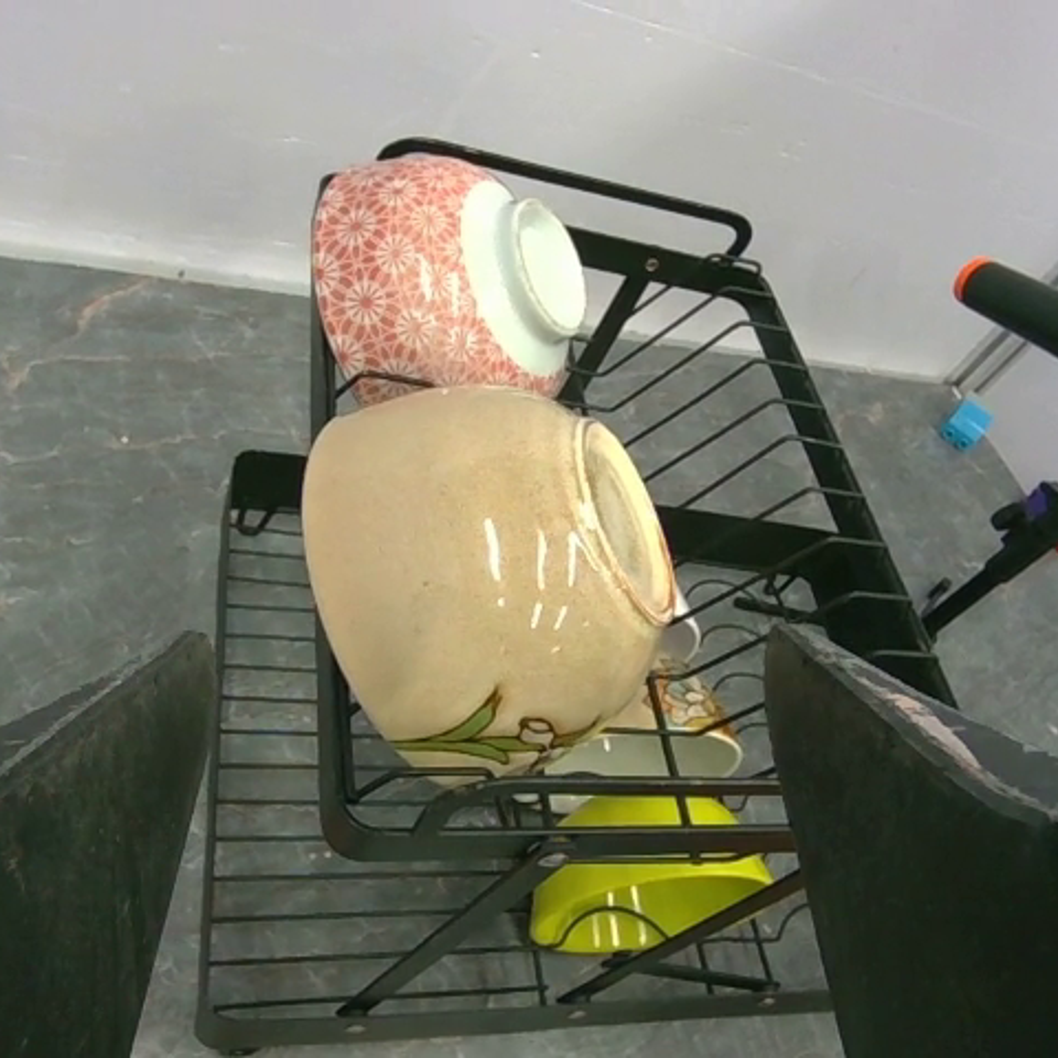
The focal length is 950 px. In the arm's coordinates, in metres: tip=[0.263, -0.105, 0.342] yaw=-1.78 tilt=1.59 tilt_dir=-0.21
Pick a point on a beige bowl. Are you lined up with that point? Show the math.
Beige bowl: pixel (474, 574)
Spot straight below the gripper: below the picture
Gap right in the picture ≈ 0.014 m
Gap up in the picture ≈ 0.053 m
Picture right, in the arm's axes = (cos(yaw), sin(yaw)) = (cos(-1.78), sin(-1.78)) = (-0.208, -0.978)
Picture up, in the arm's axes = (-sin(yaw), cos(yaw)) = (0.978, -0.208)
Move = gap right · picture right + gap up · picture up = 0.014 · (-0.208, -0.978) + 0.053 · (0.978, -0.208) = (0.049, -0.025) m
New position = tip + move = (0.263, -0.105) + (0.049, -0.025) = (0.312, -0.130) m
Distance to move = √(0.049² + (-0.025)²) = 0.055 m
Lined up (within 0.02 m)? 0.055 ≥ 0.02, so no
